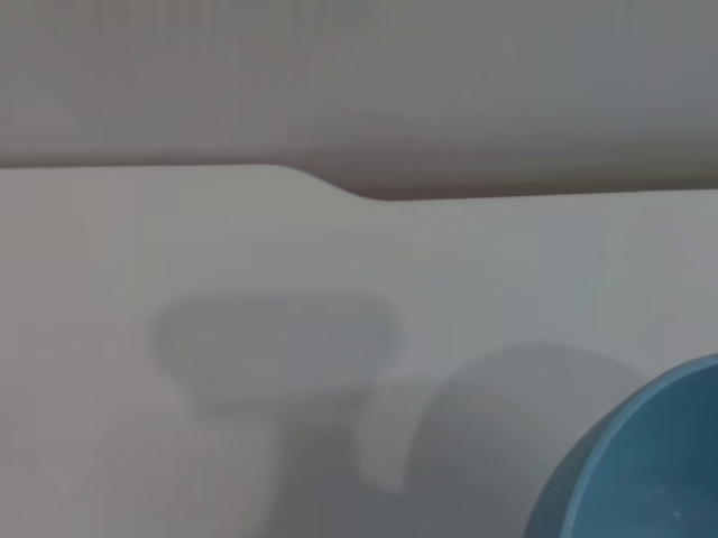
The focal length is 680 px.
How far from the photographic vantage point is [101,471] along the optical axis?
284 millimetres

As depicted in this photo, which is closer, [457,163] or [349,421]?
[349,421]

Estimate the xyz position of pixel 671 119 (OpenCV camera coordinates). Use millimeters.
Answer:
(178, -85, 384)

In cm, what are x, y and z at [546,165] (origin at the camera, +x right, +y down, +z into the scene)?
(11.7, -6.4, 41.1)

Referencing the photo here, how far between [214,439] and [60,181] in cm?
16.7

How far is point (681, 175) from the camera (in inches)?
16.97

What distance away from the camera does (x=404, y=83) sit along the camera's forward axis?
0.345 m

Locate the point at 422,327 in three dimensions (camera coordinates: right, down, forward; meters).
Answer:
(0.034, 0.027, 0.327)

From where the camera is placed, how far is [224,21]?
30.3 cm

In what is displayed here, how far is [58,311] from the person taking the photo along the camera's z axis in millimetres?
321

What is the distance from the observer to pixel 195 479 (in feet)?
0.930

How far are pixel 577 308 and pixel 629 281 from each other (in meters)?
0.035

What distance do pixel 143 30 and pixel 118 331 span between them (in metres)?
0.136

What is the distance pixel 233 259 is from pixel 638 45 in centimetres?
22.4

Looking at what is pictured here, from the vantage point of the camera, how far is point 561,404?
0.314m

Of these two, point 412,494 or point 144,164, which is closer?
point 412,494

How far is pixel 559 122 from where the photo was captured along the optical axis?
0.380 m

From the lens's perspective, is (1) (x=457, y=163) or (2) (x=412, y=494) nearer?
(2) (x=412, y=494)

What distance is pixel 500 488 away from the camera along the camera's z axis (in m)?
0.292

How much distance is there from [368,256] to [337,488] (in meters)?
0.117

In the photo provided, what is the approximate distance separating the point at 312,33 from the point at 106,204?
138 mm
